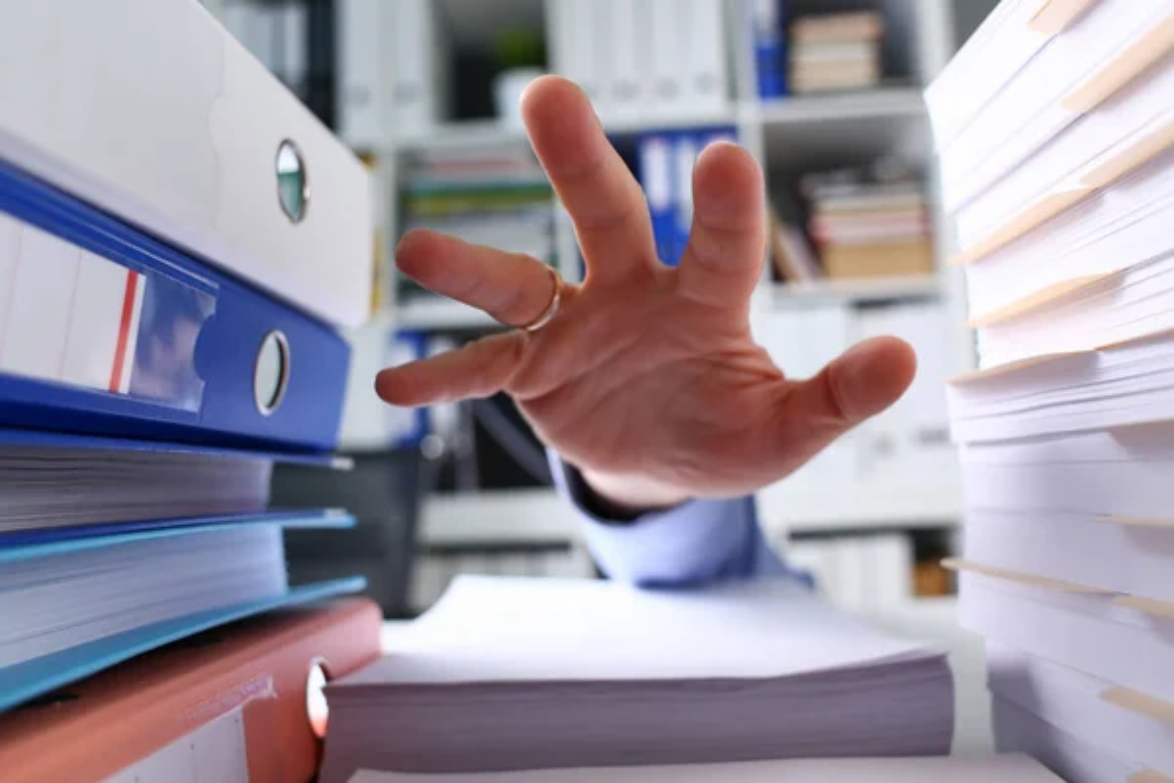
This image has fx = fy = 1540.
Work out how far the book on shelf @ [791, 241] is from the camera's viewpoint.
3.160 m, roughly.
